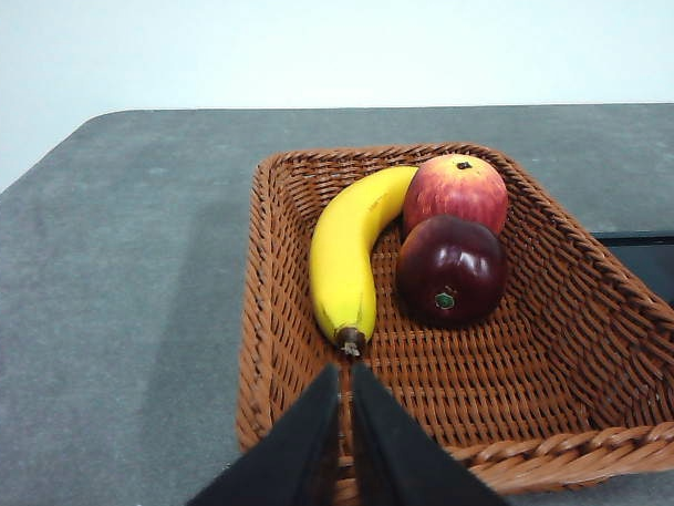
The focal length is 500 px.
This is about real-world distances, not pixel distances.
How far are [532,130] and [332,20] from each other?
0.981 feet

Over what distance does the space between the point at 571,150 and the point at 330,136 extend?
28.7 centimetres

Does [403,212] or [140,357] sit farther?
[403,212]

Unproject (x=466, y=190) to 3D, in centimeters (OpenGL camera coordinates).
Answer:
(8.3, 4.0, -32.1)

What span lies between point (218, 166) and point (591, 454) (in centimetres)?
46.5

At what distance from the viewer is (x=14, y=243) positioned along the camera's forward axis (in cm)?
41.3

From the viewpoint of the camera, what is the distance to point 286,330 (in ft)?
0.816

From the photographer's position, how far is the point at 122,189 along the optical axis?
49.7 centimetres

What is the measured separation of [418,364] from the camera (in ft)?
0.913

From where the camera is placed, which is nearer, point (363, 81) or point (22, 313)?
point (22, 313)

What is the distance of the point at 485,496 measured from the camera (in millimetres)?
70

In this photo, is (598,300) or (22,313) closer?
(598,300)

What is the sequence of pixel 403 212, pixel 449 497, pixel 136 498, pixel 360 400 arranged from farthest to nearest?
pixel 403 212
pixel 136 498
pixel 360 400
pixel 449 497

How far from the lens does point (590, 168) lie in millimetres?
539

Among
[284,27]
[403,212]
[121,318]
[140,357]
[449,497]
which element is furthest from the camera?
[284,27]

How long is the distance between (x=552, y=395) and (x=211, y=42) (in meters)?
0.613

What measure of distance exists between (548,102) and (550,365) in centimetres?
58.2

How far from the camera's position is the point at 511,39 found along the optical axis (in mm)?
695

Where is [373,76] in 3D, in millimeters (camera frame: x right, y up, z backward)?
(52, 248, -712)

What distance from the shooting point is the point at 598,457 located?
0.164m

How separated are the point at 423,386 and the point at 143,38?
0.612m

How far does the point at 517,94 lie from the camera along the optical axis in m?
0.736

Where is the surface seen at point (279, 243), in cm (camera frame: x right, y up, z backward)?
(-3.5, 0.6, -30.9)
